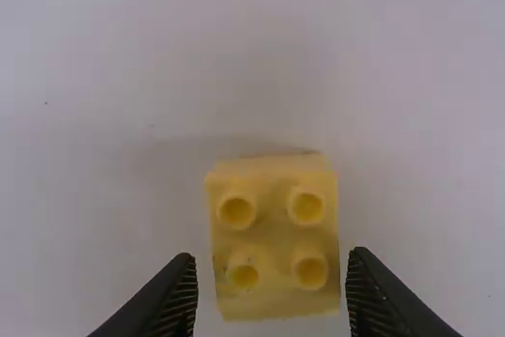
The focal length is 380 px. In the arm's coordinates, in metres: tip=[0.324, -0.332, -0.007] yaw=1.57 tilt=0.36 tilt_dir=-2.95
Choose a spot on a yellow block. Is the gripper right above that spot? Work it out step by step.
Yellow block: pixel (274, 237)
Where the gripper would land: (272, 271)
Error right in the picture ≈ 0.001 m
Error up in the picture ≈ 0.012 m
Picture right, in the arm's axes = (cos(yaw), sin(yaw)) = (cos(1.57), sin(1.57)) = (0.001, 1.000)
Picture up, in the arm's axes = (-sin(yaw), cos(yaw)) = (-1.000, 0.001)
Move = error right * picture right + error up * picture up = 0.001 * (0.001, 1.000) + 0.012 * (-1.000, 0.001) = (-0.012, 0.001) m
Target = tip + move = (0.324, -0.332) + (-0.012, 0.001) = (0.312, -0.331) m
Length of the move = sqrt((-0.012)^2 + 0.001^2) = 0.012 m
Lined up (within 0.02 m)? 0.012 < 0.02, so yes
